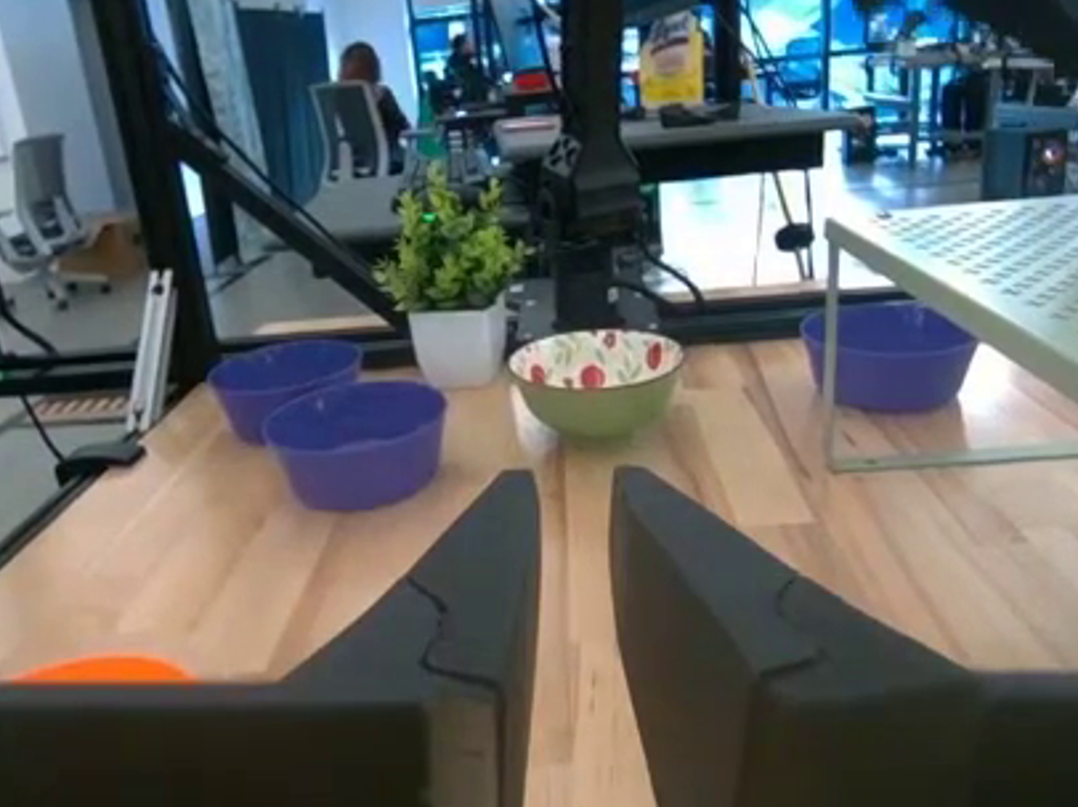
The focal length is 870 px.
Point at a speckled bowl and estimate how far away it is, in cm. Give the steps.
Location: (598, 404)
Opposite edges: (516, 384), (675, 384)
Size in pixels = 675 − 516 = 159 px
Physical size ≈ 10.4 cm
Depth = focal length × physical size ÷ size in pixels = 870 × 10.4 ÷ 159 = 56.9 cm
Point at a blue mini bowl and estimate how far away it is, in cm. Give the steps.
Location: (264, 378)
Opposite edges: (226, 410), (347, 343)
Size in pixels = √((347 − 226)² + (410 − 343)²) = 138 px
Physical size ≈ 11.1 cm
Depth = focal length × physical size ÷ size in pixels = 870 × 11.1 ÷ 138 = 70.0 cm
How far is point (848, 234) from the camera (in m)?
0.446
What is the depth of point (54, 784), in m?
0.036
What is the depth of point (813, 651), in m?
0.062
